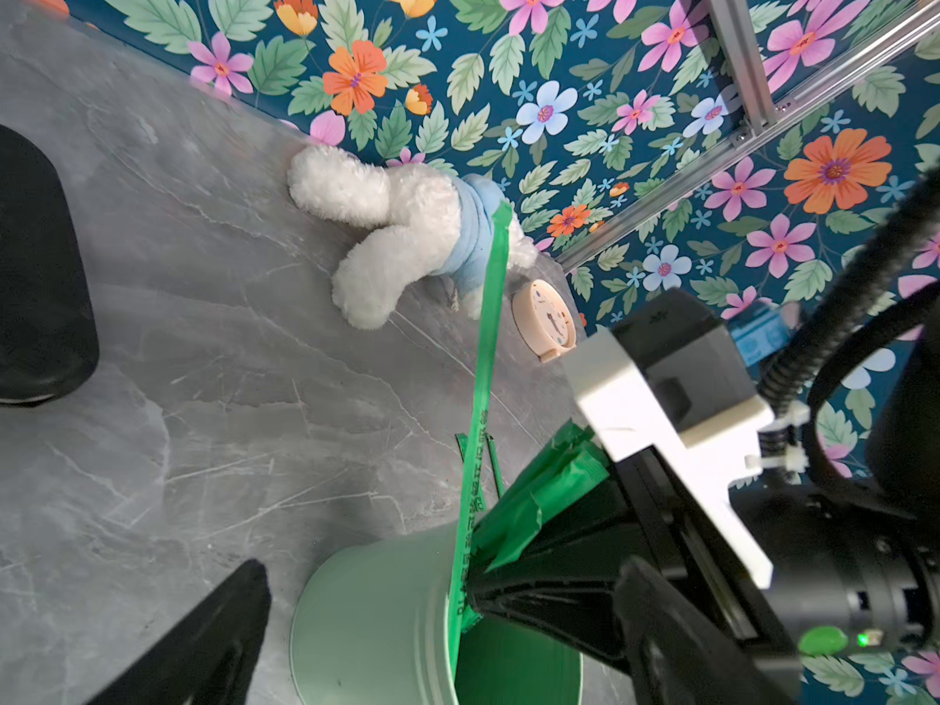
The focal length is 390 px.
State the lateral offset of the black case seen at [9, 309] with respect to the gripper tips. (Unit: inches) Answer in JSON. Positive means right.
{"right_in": -9.0}
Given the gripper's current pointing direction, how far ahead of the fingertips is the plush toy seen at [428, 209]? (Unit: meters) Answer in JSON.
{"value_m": 0.366}
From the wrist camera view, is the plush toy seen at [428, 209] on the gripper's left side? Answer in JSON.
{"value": true}
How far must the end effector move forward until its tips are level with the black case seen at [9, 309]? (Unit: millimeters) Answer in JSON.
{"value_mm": 130}
